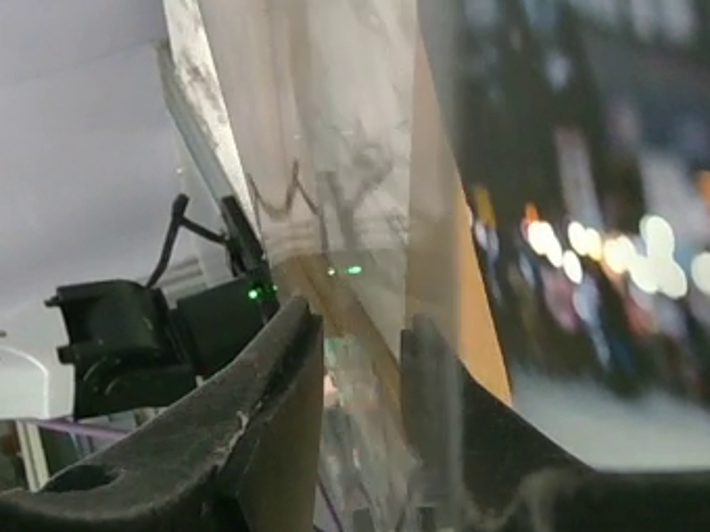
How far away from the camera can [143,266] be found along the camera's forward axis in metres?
0.935

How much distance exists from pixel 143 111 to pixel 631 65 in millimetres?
691

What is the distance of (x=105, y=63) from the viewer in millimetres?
733

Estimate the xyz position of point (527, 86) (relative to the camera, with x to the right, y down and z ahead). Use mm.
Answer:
(42, -43, 194)

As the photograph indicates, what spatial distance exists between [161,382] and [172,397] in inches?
0.58

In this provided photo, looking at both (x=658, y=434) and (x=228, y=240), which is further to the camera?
(x=228, y=240)

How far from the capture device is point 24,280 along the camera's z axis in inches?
34.64

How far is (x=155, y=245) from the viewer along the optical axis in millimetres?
924

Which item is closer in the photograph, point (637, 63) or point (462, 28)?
point (637, 63)

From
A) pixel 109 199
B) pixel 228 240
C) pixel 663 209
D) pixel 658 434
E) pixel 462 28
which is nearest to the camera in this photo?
pixel 663 209

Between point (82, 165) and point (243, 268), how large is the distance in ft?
0.886

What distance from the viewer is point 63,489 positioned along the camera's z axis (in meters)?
0.074

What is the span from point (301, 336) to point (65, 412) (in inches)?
17.41

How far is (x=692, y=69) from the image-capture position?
141 mm

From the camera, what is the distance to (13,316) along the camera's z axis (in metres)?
0.524

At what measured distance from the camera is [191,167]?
29.91 inches

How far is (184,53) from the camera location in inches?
24.81

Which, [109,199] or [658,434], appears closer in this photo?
[658,434]

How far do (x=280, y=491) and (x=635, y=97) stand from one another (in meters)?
0.103

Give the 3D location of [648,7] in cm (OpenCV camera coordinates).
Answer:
(5.4, -4.8, 14.6)

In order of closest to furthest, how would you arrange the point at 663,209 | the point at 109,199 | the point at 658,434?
the point at 663,209
the point at 658,434
the point at 109,199

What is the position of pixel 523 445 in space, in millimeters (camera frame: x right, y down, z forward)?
(17, 18, 85)

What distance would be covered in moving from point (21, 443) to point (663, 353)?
2.520m
